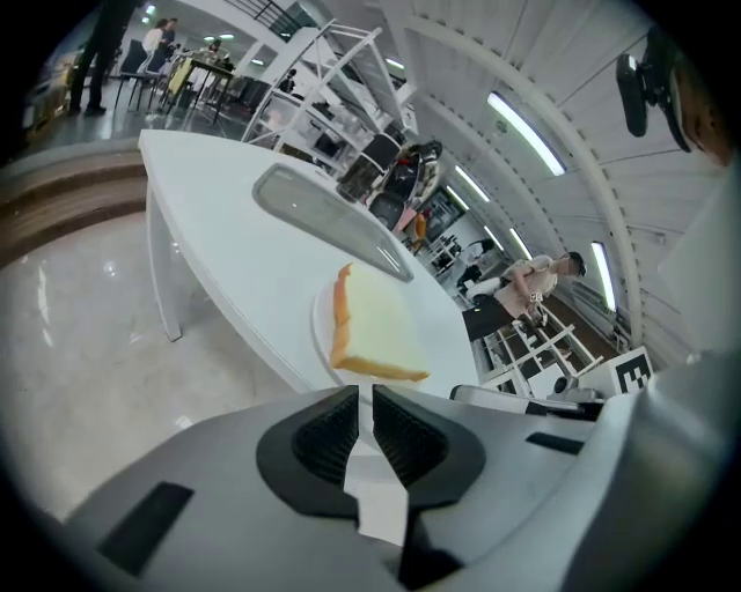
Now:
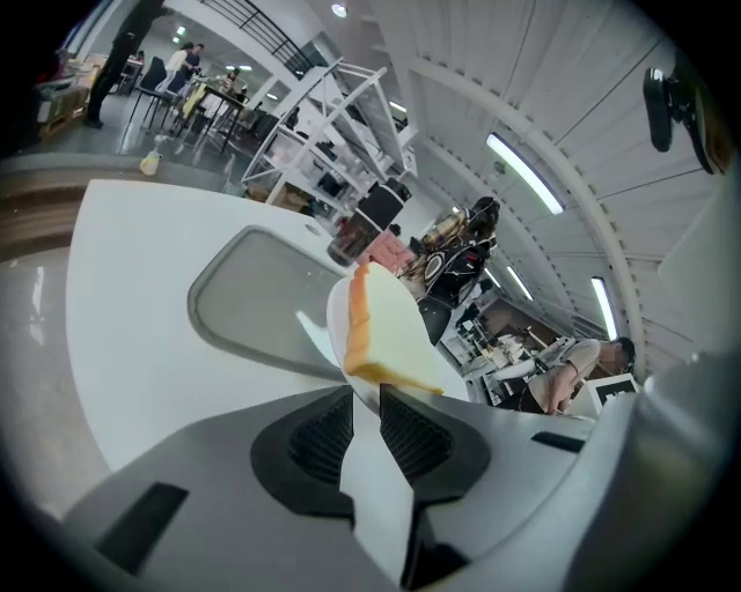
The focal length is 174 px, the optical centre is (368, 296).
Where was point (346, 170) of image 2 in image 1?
[344, 129]
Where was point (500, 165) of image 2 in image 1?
[502, 124]
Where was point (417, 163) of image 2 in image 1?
[417, 120]
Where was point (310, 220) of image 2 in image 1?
[318, 168]
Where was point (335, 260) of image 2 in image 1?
[343, 197]
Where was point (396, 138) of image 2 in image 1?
[394, 96]
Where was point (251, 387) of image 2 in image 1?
[298, 240]
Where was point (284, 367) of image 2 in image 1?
[318, 237]
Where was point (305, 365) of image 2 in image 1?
[332, 240]
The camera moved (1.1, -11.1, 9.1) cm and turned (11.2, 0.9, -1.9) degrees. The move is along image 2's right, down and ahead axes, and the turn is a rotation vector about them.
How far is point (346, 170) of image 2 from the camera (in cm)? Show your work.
Same point in image 1: (344, 129)
Lens distortion: too large to triangulate
Depth by eye ≈ 195.7 cm
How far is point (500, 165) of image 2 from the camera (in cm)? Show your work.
Same point in image 1: (502, 124)
Lens distortion: too large to triangulate
Depth by eye ≈ 158.7 cm
